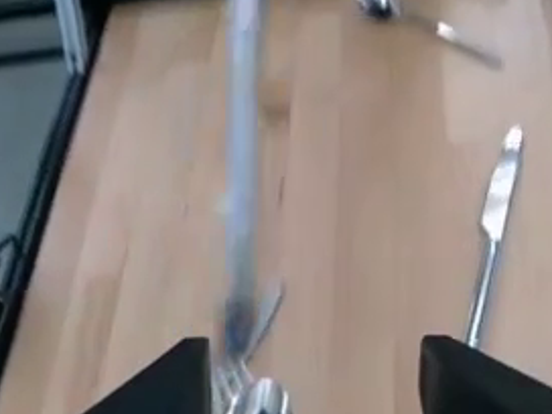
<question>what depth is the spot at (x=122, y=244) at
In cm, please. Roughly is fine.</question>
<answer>Maybe 60cm.</answer>
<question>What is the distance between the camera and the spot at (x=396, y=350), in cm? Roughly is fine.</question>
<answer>The camera is 48cm from the spot at (x=396, y=350).</answer>
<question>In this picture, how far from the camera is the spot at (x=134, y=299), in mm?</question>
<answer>I'd say 561mm.</answer>
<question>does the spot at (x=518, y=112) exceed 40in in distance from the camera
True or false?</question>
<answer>False.</answer>
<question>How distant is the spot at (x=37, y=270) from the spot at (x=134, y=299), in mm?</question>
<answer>Close to 111mm.</answer>
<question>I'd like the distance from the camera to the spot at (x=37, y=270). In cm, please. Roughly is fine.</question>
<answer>60cm, roughly.</answer>
